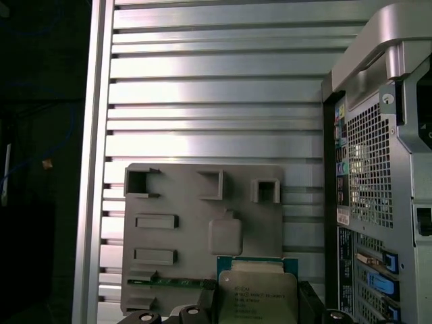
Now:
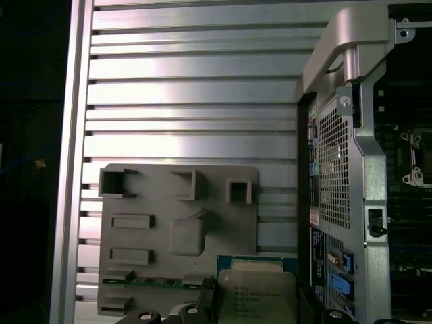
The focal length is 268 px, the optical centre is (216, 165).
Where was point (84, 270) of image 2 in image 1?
[106, 270]
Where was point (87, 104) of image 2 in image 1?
[108, 104]
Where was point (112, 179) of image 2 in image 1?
[135, 178]
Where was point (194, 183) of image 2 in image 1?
[221, 183]
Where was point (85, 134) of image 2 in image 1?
[106, 133]
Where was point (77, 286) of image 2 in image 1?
[100, 286]
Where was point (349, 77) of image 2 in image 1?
[392, 74]
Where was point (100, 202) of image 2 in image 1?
[123, 202]
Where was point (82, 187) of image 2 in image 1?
[103, 187]
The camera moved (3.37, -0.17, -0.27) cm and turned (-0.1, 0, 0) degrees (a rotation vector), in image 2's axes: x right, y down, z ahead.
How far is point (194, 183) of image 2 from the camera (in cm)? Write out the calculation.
Match in image 1: (221, 183)
Lens distortion: small
Corrected for the turn = (221, 183) rotated by (0.1, 0, 0) degrees = (221, 183)
Parallax in x = 221 - 194 = 27 px
Pixels from centre = 221 - 216 = 5 px
Depth = (focal length * move right - pixels from centre * move ahead) / parallax = (268 * 3.37 - 5 * (-0.27)) / 27 = (903.16 - (-1.35)) / 27 = 904.51 / 27 = 33.5 cm
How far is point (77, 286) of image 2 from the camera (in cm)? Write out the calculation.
Match in image 1: (100, 286)
Lens distortion: small
Corrected for the turn = (100, 286) rotated by (0.1, 0, 0) degrees = (100, 285)
Parallax in x = 100 - 77 = 23 px
Pixels from centre = 100 - 216 = -116 px
Depth = (focal length * move right - pixels from centre * move ahead) / parallax = (268 * 3.37 - (-116) * (-0.27)) / 23 = (903.16 - 31.32) / 23 = 871.84 / 23 = 37.9 cm
